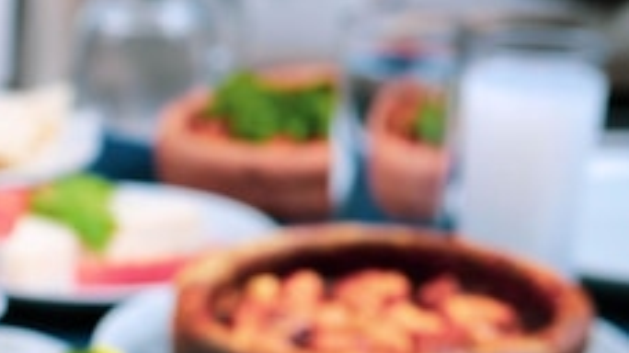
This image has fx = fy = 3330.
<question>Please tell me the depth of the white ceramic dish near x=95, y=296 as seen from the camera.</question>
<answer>1.5 m</answer>
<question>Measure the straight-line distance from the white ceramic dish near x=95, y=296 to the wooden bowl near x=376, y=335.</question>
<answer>0.2 m</answer>
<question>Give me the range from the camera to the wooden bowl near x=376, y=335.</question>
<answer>1.3 m</answer>
